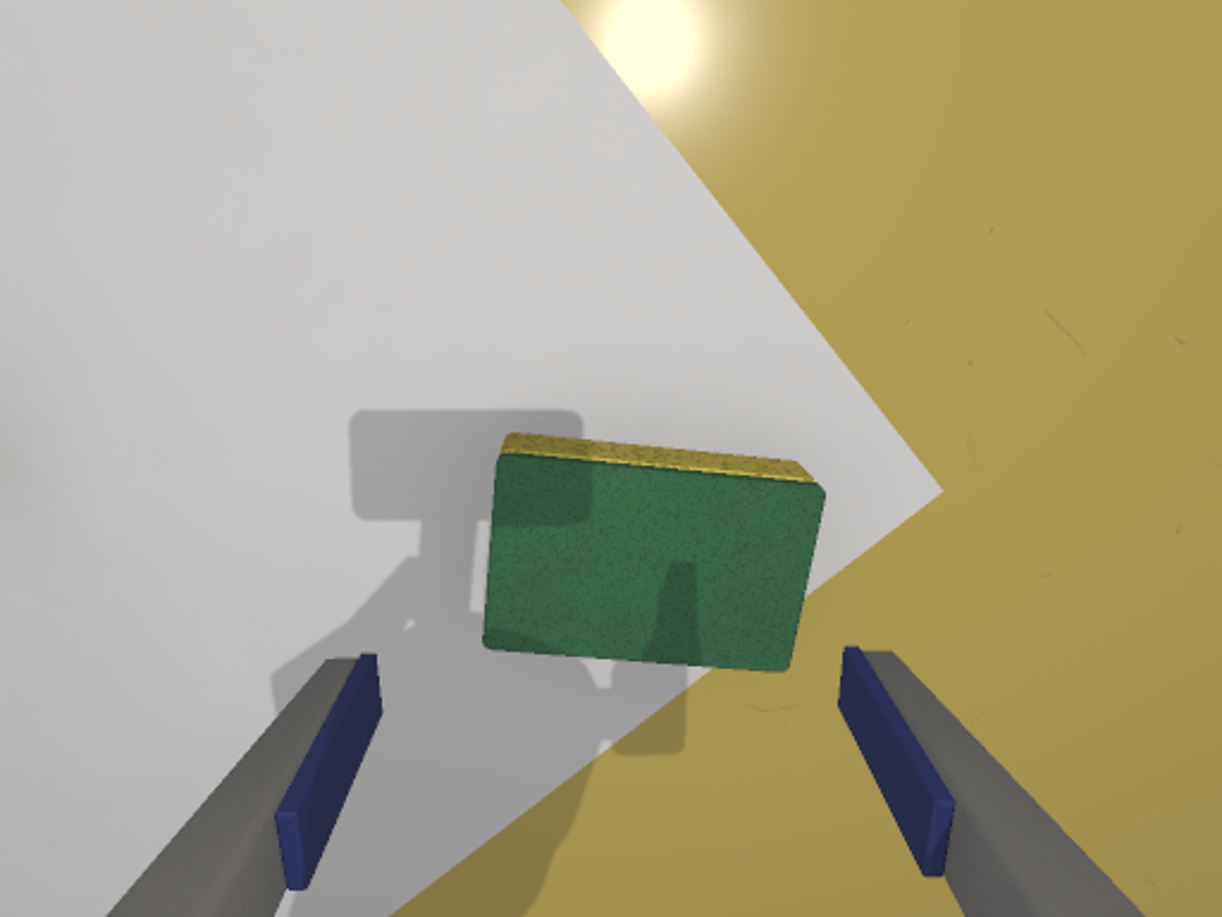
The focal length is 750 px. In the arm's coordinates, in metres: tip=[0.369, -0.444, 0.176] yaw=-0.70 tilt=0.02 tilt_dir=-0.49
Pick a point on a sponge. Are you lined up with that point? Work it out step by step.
Sponge: at (647, 552)
Spot straight below the gripper: (591, 426)
Offset right in the picture ≈ 0.016 m
Offset up in the picture ≈ -0.033 m
Picture right, in the arm's axes = (cos(yaw), sin(yaw)) = (cos(-0.70), sin(-0.70)) = (0.765, -0.644)
Picture up, in the arm's axes = (-sin(yaw), cos(yaw)) = (0.644, 0.765)
Move = offset right × picture right + offset up × picture up = 0.016 × (0.765, -0.644) + (-0.033) × (0.644, 0.765) = (-0.009, -0.036) m
Goal = tip + move = (0.369, -0.444) + (-0.009, -0.036) = (0.360, -0.480) m
Distance to move = √((-0.009)² + (-0.036)²) = 0.037 m
Lined up (within 0.02 m)? 0.037 ≥ 0.02, so no
